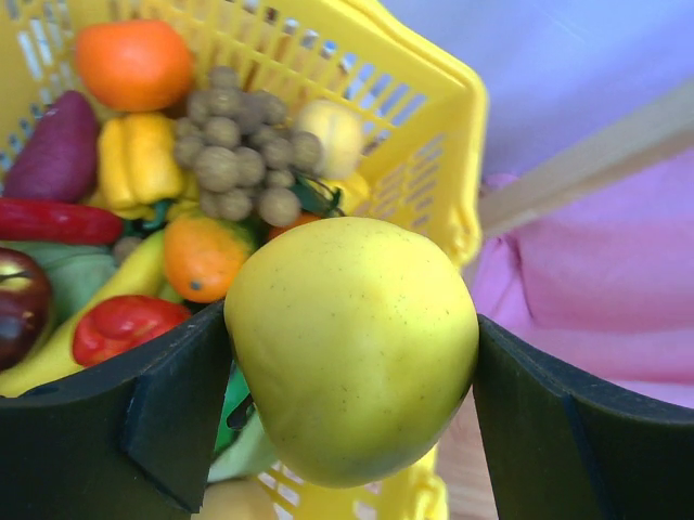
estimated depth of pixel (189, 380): 4.1 inches
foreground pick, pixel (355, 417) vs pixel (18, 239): pixel (355, 417)
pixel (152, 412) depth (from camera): 3.4 inches
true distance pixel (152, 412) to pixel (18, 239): 10.2 inches
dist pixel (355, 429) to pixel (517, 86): 19.5 inches
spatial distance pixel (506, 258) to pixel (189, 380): 21.7 inches
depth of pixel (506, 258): 23.3 inches
